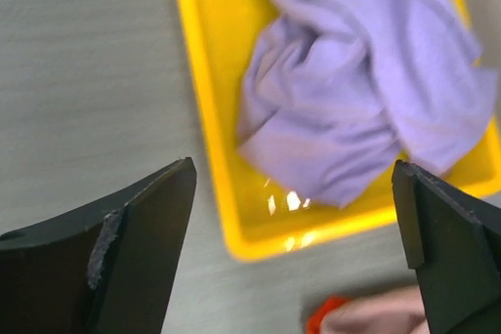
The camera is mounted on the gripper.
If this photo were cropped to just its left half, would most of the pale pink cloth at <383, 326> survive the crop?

no

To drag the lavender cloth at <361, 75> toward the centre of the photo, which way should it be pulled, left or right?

left

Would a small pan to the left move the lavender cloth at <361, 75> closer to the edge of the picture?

yes

